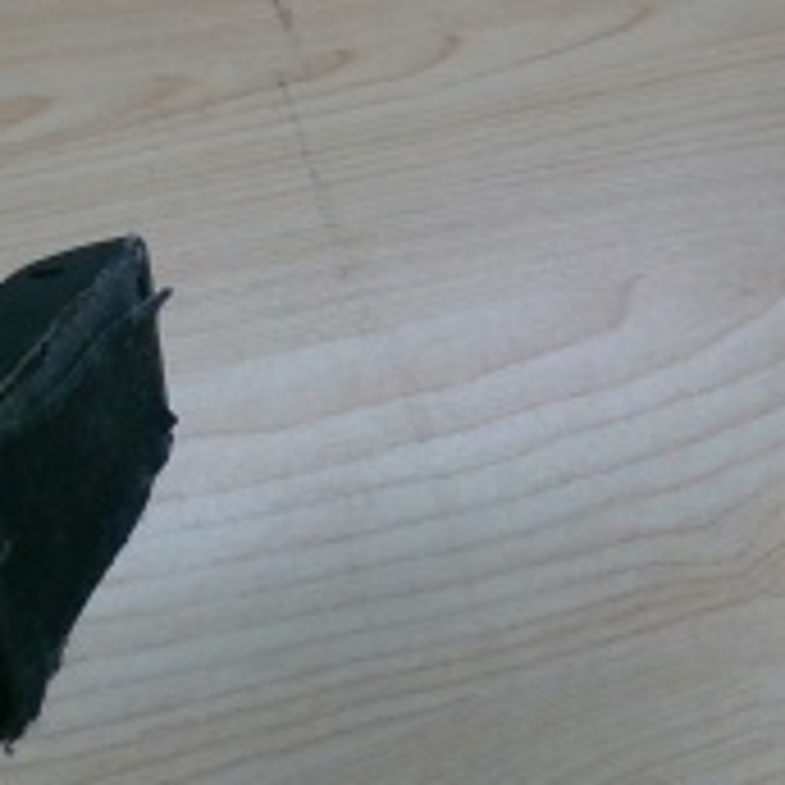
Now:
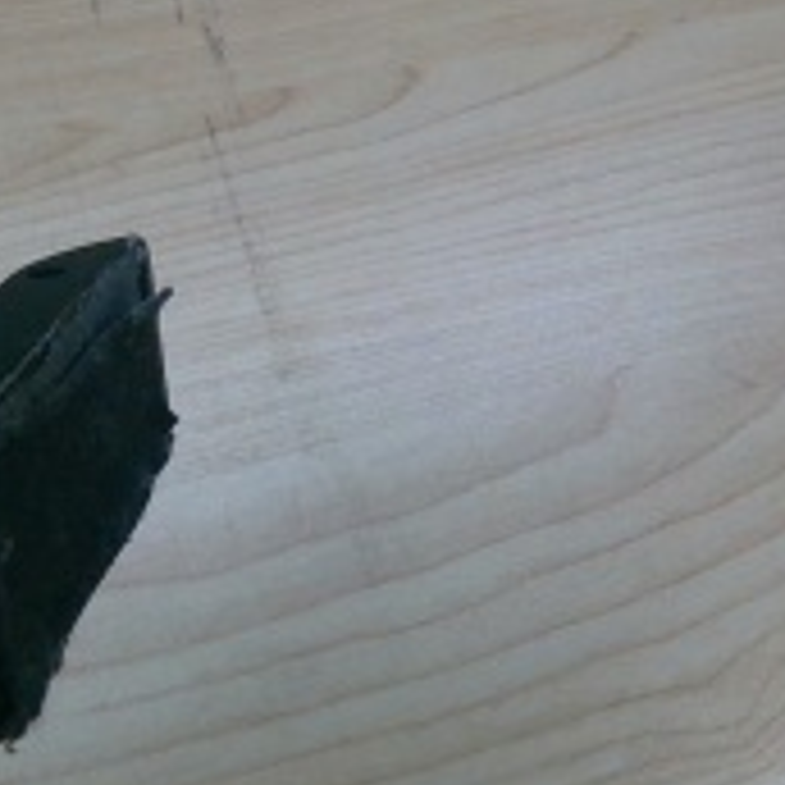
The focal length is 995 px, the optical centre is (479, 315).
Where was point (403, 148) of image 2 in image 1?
[446, 98]
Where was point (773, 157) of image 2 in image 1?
[771, 109]
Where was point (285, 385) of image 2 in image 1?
[345, 283]
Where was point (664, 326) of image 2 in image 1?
[673, 243]
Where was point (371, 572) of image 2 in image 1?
[419, 430]
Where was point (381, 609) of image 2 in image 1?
[427, 459]
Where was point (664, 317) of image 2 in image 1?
[673, 236]
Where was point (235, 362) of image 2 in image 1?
[302, 265]
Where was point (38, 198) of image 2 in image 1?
[137, 134]
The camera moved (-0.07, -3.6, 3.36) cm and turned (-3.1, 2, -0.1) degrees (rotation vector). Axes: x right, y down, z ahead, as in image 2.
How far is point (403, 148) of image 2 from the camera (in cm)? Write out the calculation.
In image 1: (446, 98)
Lens distortion: small
With the camera's turn undone = (446, 98) rotated by (3.1, -2, 0.1) degrees = (411, 40)
Disparity in y = 40 - 148 = -108 px
Pixels from centre = 40 - 315 = -275 px
Depth = (focal length * move down - pixels from centre * move ahead) / disparity = (995 * (-3.6) - (-275) * 3.36) / (-108) = (-3582 - (-924)) / (-108) = -2658 / (-108) = 24.6 cm
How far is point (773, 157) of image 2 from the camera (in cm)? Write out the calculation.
In image 1: (771, 109)
Lens distortion: small
With the camera's turn undone = (771, 109) rotated by (3.1, -2, 0.1) degrees = (737, 55)
Disparity in y = 55 - 157 = -102 px
Pixels from centre = 55 - 315 = -260 px
Depth = (focal length * move down - pixels from centre * move ahead) / disparity = (995 * (-3.6) - (-260) * 3.36) / (-102) = (-3582 - (-873.6)) / (-102) = -2708.4 / (-102) = 26.6 cm
